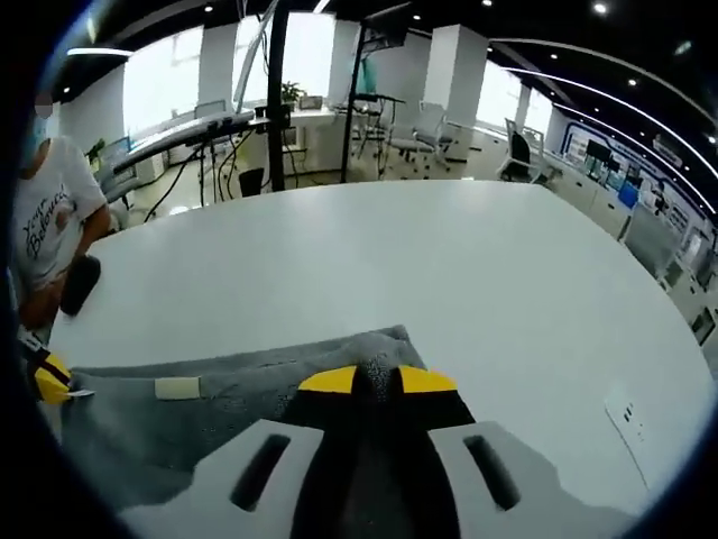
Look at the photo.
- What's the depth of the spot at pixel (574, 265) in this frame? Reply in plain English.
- The depth is 0.27 m.
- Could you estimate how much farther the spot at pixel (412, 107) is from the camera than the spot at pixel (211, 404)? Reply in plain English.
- Around 3.77 m, I think.
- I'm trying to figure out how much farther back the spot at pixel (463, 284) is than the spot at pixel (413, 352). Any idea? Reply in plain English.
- The spot at pixel (463, 284) sits 0.07 m further back.
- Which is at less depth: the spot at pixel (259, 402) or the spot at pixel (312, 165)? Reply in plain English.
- Closer: the spot at pixel (259, 402)
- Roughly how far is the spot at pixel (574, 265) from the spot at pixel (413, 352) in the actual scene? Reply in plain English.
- approx 0.32 m
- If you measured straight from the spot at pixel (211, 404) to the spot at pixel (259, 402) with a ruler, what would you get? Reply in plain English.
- 0.03 m
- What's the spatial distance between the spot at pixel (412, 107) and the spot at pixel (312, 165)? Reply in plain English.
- It's about 2.71 m.
